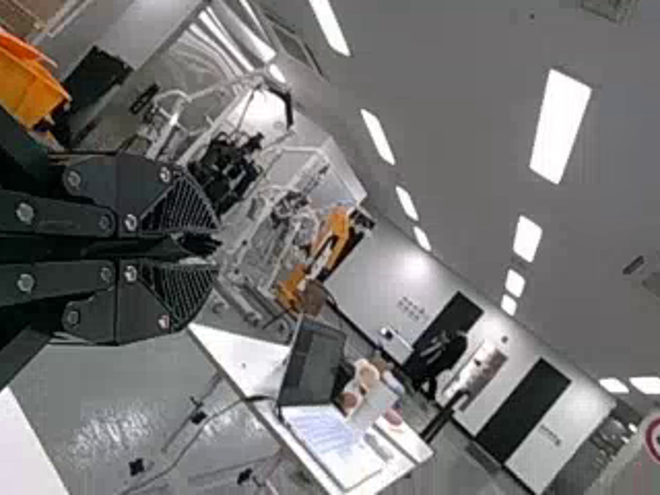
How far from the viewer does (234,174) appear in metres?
3.355

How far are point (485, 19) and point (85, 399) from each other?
2885 millimetres

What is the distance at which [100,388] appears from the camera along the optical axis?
2016 millimetres

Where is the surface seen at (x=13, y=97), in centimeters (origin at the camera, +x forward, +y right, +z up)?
(141.0, -95.4, 45.3)

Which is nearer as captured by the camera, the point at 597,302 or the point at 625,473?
the point at 597,302

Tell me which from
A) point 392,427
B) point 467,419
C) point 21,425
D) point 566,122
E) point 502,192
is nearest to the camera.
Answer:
point 21,425

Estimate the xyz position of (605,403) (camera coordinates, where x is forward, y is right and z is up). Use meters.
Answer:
(7.868, 5.066, -2.871)

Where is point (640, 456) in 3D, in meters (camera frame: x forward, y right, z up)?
(6.213, 4.540, -3.069)

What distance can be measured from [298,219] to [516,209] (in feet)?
7.525

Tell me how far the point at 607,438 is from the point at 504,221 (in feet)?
18.442

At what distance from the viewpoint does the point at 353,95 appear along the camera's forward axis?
5.239m

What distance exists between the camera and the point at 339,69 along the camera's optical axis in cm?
491.9

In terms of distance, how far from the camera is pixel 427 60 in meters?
3.493

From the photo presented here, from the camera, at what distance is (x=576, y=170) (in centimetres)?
322.4

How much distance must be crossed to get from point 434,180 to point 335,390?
456.3cm

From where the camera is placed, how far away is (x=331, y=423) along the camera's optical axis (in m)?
1.235

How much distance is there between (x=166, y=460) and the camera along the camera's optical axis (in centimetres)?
118.0

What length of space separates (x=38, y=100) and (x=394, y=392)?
1459mm

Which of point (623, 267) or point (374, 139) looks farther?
point (374, 139)

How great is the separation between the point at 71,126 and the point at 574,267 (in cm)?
552.6

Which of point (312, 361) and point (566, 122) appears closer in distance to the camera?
point (312, 361)

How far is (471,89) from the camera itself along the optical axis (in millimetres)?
3353

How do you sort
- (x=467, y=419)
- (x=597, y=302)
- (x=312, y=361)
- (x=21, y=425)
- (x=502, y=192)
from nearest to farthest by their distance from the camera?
(x=21, y=425) < (x=312, y=361) < (x=502, y=192) < (x=597, y=302) < (x=467, y=419)
